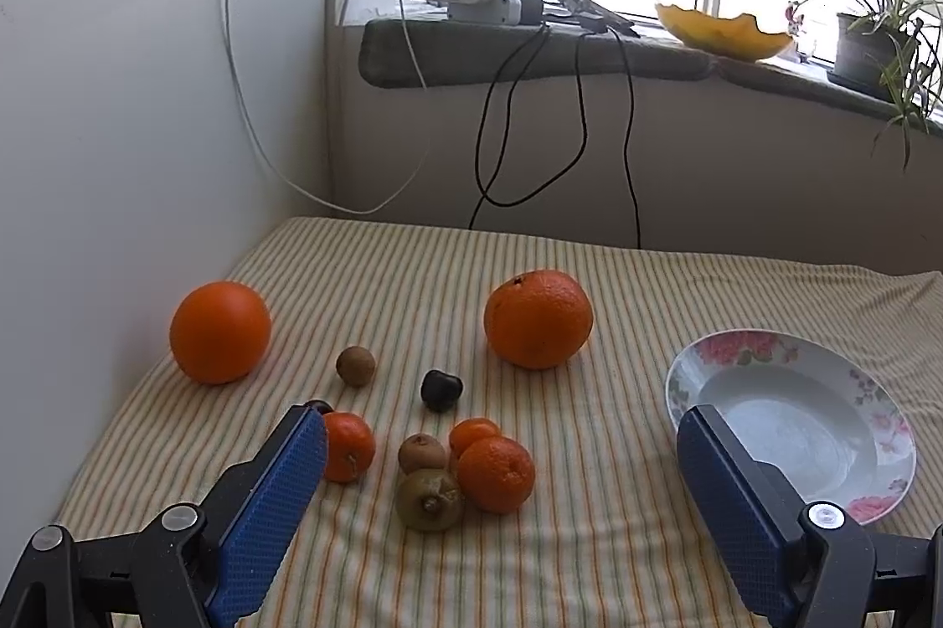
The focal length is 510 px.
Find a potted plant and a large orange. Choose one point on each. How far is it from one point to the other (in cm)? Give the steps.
Potted plant: at (891, 58), depth ≈ 47.4 cm
Large orange: at (538, 318), depth ≈ 32.1 cm
Gap in the image plane ≈ 56.6 cm
Depth gap = 47.4 - 32.1 = 15.3 cm
Distance = √(gap in the image plane² + depth gap²) = √(56.6² + 15.3²) = 58.6 cm
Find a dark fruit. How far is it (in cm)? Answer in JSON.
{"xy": [426, 496], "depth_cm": 21.7}
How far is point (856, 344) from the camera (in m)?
0.377
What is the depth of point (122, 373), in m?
0.271
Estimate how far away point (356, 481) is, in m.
0.248
